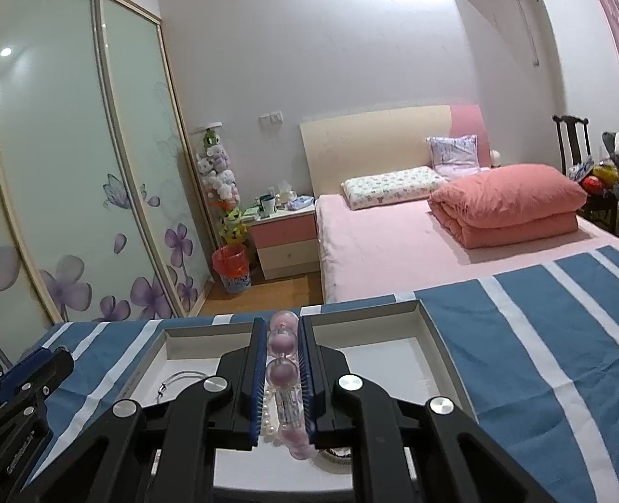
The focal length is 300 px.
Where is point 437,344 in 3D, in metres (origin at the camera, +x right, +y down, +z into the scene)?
(0.127, 0.090, 0.265)

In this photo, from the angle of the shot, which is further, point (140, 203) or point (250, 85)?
point (250, 85)

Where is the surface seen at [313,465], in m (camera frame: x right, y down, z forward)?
(0.007, 0.169, 0.192)

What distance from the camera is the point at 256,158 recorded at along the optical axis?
2166mm

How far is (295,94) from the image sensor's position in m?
1.989

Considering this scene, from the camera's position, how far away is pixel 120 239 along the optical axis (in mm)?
1250

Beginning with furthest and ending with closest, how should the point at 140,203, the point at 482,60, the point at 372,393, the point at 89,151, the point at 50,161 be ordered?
the point at 482,60 > the point at 140,203 > the point at 89,151 > the point at 50,161 > the point at 372,393

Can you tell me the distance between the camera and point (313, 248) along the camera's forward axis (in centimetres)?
204.3

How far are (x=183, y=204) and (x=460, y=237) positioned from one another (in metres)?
1.753

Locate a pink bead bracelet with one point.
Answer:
(283, 373)

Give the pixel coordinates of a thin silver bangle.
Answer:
[182, 380]

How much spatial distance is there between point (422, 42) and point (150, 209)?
2314mm

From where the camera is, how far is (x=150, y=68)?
1.578m

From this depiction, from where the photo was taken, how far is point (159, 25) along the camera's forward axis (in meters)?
1.660

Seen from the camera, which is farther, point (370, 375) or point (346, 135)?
point (346, 135)

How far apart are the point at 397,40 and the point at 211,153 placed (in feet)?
5.518

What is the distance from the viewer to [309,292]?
1880 mm

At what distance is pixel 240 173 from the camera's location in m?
2.207

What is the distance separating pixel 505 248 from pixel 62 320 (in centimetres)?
171.4
